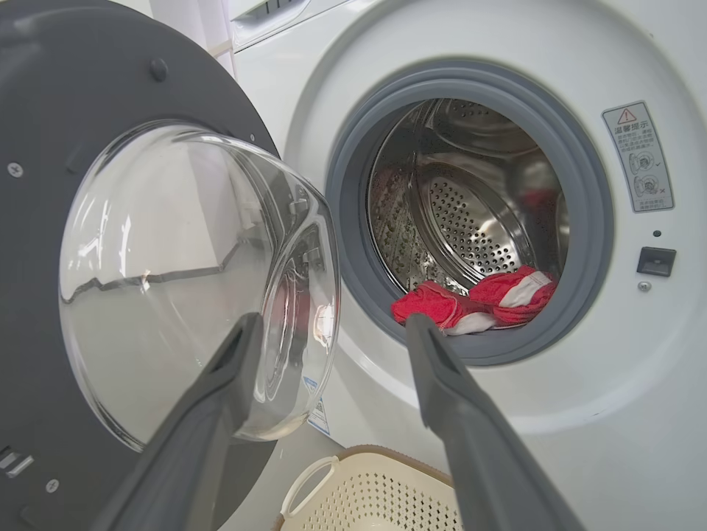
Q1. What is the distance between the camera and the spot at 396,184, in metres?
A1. 0.686

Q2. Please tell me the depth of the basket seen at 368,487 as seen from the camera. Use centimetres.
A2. 54.0

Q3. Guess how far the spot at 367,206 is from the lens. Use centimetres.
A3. 53.3

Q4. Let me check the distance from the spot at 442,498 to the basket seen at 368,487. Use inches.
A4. 4.6

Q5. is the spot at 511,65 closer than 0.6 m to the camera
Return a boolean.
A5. true

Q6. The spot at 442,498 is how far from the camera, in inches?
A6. 18.8

